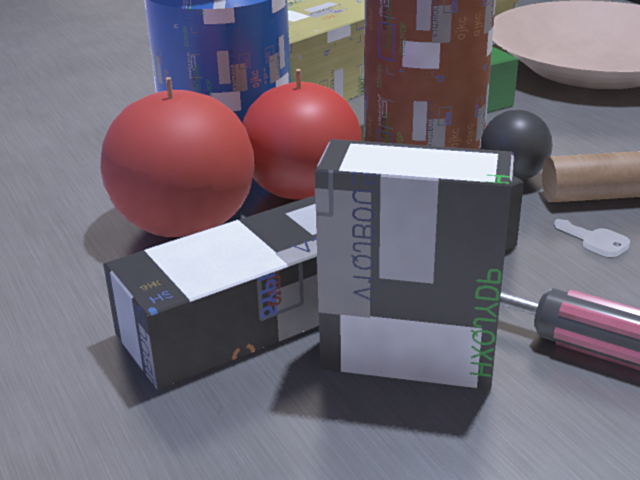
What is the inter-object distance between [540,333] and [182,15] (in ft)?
0.85

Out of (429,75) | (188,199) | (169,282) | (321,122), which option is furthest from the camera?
(429,75)

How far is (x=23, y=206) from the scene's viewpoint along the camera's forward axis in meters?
0.49

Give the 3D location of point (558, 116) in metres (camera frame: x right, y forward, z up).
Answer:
(0.156, 0.584, 0.081)

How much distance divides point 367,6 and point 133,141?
16.3cm

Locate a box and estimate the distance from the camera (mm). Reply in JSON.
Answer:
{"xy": [411, 259], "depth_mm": 330}

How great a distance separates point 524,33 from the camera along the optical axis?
69.2 cm

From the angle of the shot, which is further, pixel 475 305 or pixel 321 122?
pixel 321 122

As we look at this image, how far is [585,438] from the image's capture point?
0.33 meters

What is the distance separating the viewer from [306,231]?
0.39 metres

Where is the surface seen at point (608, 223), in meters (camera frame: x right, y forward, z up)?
(0.150, 0.463, 0.009)

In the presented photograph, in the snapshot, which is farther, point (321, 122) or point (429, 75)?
point (429, 75)

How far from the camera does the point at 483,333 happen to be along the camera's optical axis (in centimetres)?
34.0

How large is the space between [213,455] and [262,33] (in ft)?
0.85

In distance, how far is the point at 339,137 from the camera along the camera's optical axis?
46.1 cm

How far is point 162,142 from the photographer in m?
0.42

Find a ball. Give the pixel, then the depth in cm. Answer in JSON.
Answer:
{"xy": [520, 140], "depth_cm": 48.1}

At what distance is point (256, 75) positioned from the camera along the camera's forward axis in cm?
50.8

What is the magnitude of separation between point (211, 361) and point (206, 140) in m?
0.11
